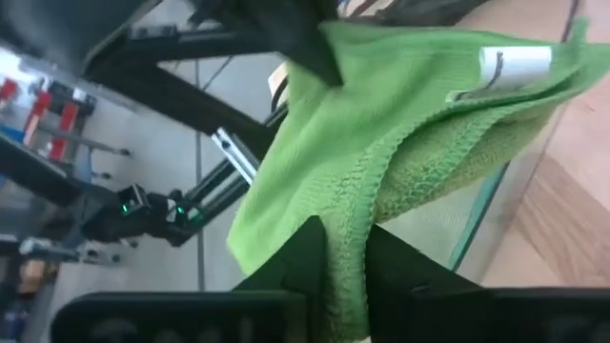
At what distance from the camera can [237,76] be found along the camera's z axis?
8.270 feet

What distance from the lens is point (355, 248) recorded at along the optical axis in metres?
0.082

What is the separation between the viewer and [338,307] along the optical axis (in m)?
0.078

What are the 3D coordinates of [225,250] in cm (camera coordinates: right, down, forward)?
(-46.6, 44.8, 179.2)

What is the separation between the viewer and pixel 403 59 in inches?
5.24

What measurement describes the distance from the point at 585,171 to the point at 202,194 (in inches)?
18.27

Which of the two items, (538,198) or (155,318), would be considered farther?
(538,198)

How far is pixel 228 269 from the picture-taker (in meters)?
1.714

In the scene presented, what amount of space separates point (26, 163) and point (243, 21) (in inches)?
20.65

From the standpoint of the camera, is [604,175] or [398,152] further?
[604,175]

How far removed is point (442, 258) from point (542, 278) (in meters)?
0.062

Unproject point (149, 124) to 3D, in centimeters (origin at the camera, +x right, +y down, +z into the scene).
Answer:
(-175.0, -54.7, 343.2)

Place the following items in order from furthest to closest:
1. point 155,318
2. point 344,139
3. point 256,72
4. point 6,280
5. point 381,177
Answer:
1. point 6,280
2. point 256,72
3. point 344,139
4. point 381,177
5. point 155,318

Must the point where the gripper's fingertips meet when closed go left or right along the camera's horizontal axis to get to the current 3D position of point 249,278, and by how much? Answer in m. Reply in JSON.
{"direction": "left", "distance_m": 0.022}

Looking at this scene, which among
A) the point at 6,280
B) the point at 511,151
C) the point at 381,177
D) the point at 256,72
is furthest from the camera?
the point at 6,280

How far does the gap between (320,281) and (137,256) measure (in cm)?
298.3

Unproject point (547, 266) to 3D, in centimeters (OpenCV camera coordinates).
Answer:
(16.1, 6.2, 20.2)

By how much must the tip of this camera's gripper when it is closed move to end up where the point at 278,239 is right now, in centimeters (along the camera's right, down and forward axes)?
(-2.1, 0.8, 1.6)

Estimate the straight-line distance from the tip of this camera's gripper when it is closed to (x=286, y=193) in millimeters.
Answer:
39

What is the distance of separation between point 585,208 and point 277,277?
0.763 ft

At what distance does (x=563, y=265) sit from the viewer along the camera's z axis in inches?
7.77

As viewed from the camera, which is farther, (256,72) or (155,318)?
(256,72)

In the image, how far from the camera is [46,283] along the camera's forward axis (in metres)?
3.212

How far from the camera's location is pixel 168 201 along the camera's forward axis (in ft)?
1.692

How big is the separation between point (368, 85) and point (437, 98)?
0.031m

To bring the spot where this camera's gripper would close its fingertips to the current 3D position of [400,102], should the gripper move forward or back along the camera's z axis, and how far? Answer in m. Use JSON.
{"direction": "forward", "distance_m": 0.022}

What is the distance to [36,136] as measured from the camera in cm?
349.9
